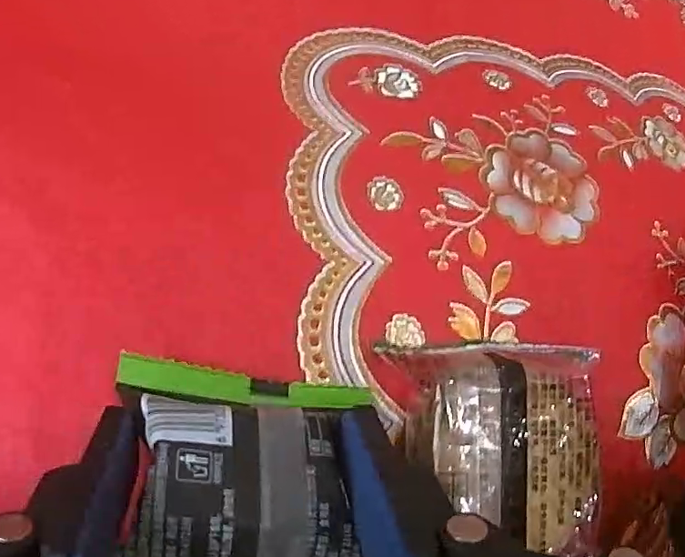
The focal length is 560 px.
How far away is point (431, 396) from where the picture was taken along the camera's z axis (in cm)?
12.3

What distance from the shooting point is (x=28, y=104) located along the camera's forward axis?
0.16 metres

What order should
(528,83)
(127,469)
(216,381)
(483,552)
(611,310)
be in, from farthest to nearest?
(528,83), (611,310), (216,381), (127,469), (483,552)

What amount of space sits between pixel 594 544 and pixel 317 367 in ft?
0.28

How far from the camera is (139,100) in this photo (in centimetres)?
16.4

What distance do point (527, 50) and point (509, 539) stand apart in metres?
0.20

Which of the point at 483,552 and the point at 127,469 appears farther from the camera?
the point at 127,469

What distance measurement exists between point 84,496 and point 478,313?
0.12 m

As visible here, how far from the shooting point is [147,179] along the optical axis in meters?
0.15

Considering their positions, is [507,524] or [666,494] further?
[666,494]

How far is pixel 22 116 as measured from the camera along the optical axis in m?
0.15

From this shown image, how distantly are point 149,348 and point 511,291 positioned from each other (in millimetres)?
105

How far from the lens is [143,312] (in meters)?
0.14

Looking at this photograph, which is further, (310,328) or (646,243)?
(646,243)

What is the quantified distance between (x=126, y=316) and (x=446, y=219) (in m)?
0.10

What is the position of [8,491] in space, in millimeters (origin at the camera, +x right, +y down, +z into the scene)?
(-80, 54, 112)

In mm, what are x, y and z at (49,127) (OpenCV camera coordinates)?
(-91, -49, 154)

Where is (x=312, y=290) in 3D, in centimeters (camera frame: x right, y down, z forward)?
(-0.8, 0.3, 15.0)

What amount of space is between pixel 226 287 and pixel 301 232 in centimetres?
2.7

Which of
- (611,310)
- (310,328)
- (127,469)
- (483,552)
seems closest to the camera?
(483,552)

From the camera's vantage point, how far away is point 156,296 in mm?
141

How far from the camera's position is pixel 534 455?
11.8 cm

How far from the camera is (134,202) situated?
150mm
